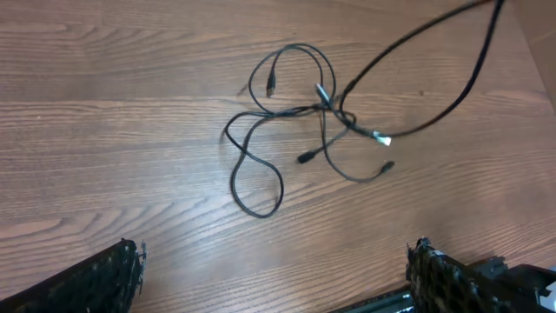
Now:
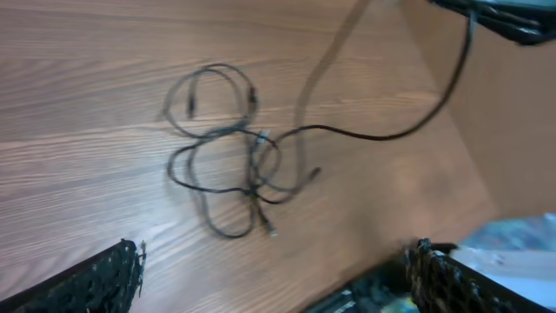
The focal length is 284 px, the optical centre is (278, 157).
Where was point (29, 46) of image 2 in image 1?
[137, 17]
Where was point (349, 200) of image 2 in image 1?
[421, 200]
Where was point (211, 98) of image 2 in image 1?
[290, 77]
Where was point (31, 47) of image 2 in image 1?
[139, 18]
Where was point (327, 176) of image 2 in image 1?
[400, 171]
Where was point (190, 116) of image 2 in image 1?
[268, 94]
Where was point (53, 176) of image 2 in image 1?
[146, 135]
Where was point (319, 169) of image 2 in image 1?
[392, 163]
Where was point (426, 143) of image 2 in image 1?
[521, 151]
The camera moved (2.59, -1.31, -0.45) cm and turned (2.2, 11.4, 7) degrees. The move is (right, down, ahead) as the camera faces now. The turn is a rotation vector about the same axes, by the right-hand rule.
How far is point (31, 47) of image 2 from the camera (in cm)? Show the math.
Match in image 1: (139, 18)
Lens distortion: small
Corrected for the turn = (139, 18) rotated by (-2.2, -11.4, -7) degrees = (46, 37)
Parallax in x = 46 - 31 = 15 px
Pixels from centre = 46 - 278 = -232 px
Depth = (focal length * move right - pixels from centre * move ahead) / parallax = (284 * 2.59 - (-232) * (-0.45)) / 15 = (735.56 - 104.4) / 15 = 631.16 / 15 = 42.1 cm
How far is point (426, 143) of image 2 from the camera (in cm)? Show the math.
Match in image 1: (521, 151)
Lens distortion: small
Corrected for the turn = (521, 151) rotated by (-2.2, -11.4, -7) degrees = (435, 139)
Parallax in x = 435 - 426 = 9 px, too small to triangulate
Depth ~ 80.1 cm
